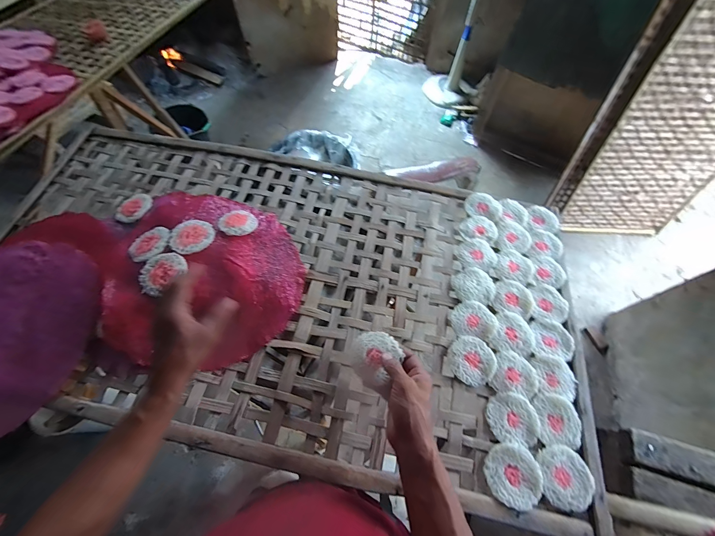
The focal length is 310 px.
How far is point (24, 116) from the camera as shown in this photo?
0.750 m

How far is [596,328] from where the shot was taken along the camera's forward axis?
138.8cm

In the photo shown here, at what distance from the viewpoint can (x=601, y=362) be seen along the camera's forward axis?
4.395 feet

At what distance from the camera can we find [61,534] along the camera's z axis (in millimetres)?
311

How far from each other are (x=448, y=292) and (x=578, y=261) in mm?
1460

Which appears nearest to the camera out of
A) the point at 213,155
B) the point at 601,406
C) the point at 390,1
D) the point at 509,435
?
the point at 509,435

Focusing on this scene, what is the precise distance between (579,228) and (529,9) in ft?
3.489

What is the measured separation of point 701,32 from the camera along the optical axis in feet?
3.347

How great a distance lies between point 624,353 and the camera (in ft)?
4.161

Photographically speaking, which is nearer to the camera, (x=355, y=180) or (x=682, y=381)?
(x=355, y=180)

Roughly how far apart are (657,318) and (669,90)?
2.821ft

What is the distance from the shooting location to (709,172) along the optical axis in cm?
136.8

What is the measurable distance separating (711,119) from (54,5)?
2.462 metres

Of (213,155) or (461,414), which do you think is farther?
(213,155)

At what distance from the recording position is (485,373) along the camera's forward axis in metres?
0.501

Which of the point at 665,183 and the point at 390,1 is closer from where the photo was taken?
the point at 665,183

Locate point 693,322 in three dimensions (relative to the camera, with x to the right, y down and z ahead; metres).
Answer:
(1.145, 0.184, 1.041)

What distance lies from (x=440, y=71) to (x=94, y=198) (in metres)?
2.333

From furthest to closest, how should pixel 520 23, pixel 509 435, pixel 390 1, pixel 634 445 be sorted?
pixel 390 1 → pixel 520 23 → pixel 634 445 → pixel 509 435

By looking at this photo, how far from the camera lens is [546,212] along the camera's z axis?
0.672 meters

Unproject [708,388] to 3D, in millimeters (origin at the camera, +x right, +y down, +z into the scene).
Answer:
(1084, 371, 944)

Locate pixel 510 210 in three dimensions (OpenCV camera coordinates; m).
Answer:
(0.334, -0.125, 0.669)

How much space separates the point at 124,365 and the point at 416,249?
0.559 metres
